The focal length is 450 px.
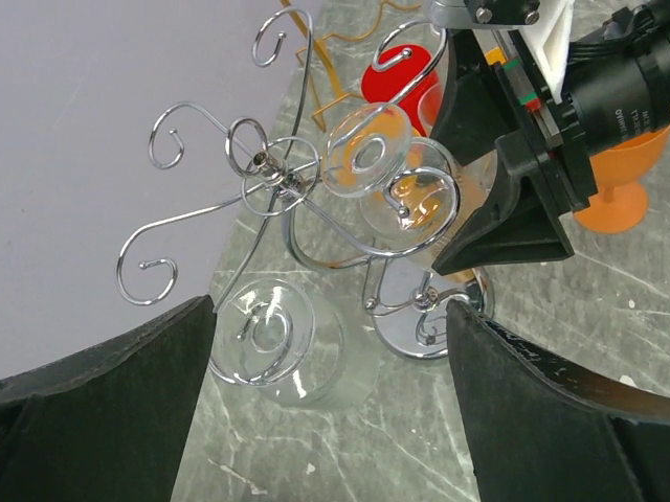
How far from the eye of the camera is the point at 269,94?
0.80m

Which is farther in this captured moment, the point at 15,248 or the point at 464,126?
the point at 15,248

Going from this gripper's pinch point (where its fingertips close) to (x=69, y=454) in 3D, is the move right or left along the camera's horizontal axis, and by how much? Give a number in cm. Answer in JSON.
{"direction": "left", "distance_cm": 4.0}

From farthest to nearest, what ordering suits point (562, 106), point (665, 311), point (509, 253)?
1. point (665, 311)
2. point (509, 253)
3. point (562, 106)

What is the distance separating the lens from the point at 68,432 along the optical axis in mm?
72

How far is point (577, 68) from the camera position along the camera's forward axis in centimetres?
20.5

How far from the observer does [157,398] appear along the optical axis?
105 millimetres

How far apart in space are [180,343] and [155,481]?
33 mm

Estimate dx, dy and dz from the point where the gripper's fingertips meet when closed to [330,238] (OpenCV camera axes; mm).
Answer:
(-4, -36, 503)

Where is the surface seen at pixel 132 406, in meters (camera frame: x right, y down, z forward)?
(-0.042, 0.032, 0.093)

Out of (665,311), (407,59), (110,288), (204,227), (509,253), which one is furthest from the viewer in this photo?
(204,227)

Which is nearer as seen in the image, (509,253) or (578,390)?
(578,390)

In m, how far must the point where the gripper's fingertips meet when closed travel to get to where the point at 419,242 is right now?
0.13

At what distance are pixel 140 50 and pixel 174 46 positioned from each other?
0.06 metres

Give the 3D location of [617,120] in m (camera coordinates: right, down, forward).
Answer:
(0.131, -0.061, 0.206)

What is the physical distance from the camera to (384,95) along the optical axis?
0.52m

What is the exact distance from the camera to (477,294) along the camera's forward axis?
516 millimetres

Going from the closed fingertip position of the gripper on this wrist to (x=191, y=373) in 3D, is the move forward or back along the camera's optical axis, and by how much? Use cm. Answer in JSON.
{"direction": "back", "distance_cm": 2.2}

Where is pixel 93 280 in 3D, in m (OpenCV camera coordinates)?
(-0.307, 0.038, 0.580)

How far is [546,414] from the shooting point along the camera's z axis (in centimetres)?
7.3

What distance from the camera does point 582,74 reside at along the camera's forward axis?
203mm

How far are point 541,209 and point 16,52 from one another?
0.54m

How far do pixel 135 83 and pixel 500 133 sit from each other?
0.50m

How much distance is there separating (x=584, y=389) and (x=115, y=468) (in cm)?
8.7

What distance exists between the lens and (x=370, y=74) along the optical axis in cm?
51.6

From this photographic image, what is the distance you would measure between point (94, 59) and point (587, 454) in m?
0.64

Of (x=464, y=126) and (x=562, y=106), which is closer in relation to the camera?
(x=562, y=106)
